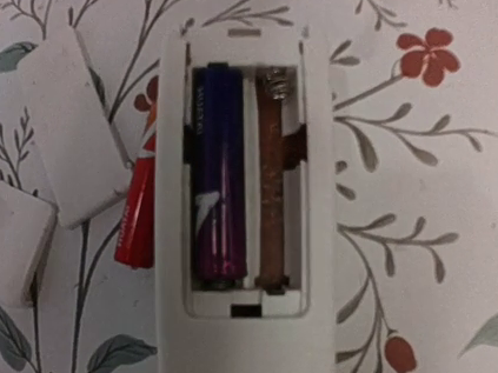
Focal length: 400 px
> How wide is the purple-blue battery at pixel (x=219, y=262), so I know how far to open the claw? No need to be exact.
about 1 cm
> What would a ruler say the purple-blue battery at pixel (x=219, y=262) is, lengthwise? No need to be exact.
about 4 cm
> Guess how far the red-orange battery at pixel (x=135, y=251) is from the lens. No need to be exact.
about 10 cm
